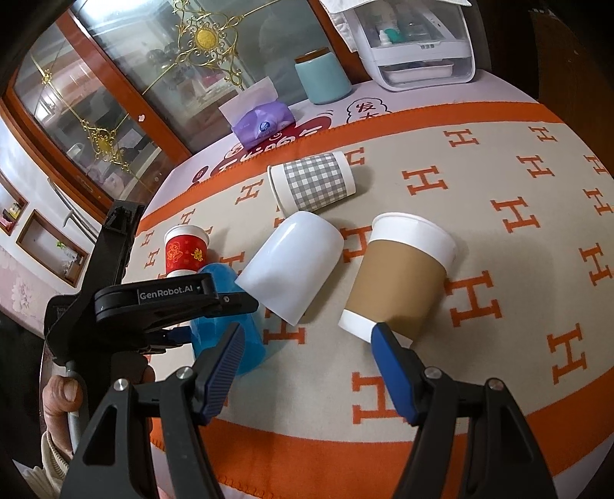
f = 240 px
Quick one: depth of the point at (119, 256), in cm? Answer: 12.4 cm.
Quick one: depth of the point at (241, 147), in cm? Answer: 52.7 cm.
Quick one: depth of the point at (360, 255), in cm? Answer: 22.8 cm.
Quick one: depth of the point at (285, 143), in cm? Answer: 43.1 cm.
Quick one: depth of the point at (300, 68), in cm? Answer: 40.3 cm.
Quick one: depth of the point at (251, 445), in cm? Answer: 16.8 cm.
